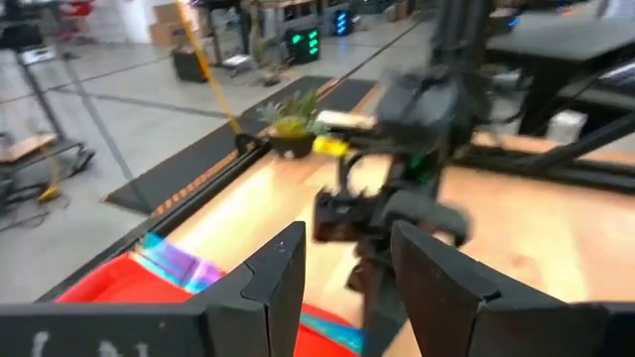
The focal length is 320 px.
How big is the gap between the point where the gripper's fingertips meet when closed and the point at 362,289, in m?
0.19

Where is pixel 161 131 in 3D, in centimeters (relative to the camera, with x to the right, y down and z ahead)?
(-142.3, -45.0, 286.5)

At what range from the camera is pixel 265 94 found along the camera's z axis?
11.576ft

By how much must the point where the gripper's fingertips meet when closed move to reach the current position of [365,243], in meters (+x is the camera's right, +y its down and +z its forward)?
(0.030, 0.035, 0.171)

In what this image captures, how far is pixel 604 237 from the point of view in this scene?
437mm

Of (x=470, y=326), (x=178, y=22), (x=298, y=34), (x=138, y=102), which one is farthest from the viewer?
(x=178, y=22)

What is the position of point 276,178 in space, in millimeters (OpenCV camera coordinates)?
(-82, -5, 601)

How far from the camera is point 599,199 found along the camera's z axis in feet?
1.66

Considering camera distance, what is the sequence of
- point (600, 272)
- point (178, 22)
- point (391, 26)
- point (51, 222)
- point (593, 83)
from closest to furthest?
point (600, 272)
point (593, 83)
point (51, 222)
point (178, 22)
point (391, 26)

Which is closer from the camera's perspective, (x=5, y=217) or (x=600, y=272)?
(x=600, y=272)

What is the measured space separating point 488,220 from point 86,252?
6.210ft

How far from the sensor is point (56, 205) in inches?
78.76

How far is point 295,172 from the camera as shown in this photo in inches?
24.38

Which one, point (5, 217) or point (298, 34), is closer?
point (5, 217)

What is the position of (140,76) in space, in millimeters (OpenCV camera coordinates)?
(-2499, -1457, 4432)

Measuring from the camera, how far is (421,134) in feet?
0.86

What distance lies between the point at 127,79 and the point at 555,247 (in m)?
5.14

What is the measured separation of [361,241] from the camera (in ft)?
0.94

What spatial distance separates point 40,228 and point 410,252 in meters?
2.39

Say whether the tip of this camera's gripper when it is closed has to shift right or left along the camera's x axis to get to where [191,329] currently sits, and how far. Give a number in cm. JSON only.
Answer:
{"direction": "left", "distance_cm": 2.4}

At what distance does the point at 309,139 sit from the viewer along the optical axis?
63.2cm

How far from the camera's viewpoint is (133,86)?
4.04 metres

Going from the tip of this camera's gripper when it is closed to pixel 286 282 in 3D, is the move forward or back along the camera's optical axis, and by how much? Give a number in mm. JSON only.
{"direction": "back", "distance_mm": 39}

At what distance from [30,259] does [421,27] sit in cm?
620.4

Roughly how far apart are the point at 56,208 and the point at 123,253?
207.3cm

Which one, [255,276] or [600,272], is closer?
[255,276]

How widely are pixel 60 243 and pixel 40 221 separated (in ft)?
1.04
